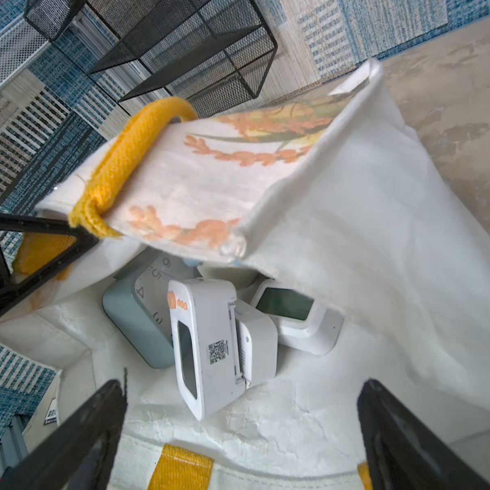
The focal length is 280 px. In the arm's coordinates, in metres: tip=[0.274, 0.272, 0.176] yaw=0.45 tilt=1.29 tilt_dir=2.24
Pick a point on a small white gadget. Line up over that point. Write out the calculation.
Small white gadget: pixel (308, 322)
Going straight down, the gripper lands at: (383, 462)
Gap right in the image ≈ -0.019 m
Gap up in the image ≈ 0.085 m
Image right, in the arm's axes = (cos(yaw), sin(yaw)) = (cos(0.45), sin(0.45)) = (0.900, 0.435)
Image up, in the arm's axes = (-sin(yaw), cos(yaw)) = (-0.435, 0.900)
Move = gap right × image right + gap up × image up = -0.019 × (0.900, 0.435) + 0.085 × (-0.435, 0.900) = (-0.054, 0.068) m
New position = tip + move = (0.274, 0.272) + (-0.054, 0.068) = (0.220, 0.340) m
Length of the move = √((-0.054)² + 0.068²) = 0.087 m
Lined up before moving (within 0.02 m)? 0.087 ≥ 0.02, so no
